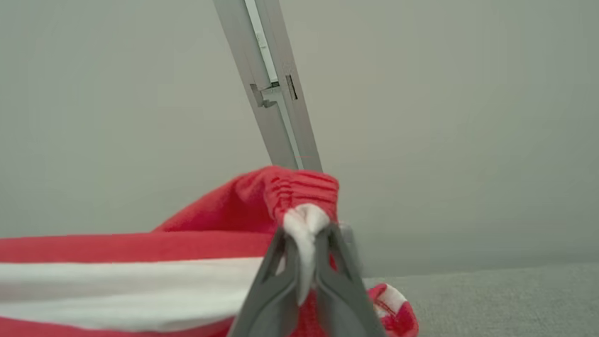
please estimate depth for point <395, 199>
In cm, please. It's 54cm away.
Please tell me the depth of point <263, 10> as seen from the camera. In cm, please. I'd say 46cm.
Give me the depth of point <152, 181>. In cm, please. Looks like 60cm.
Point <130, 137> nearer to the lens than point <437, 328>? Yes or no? no
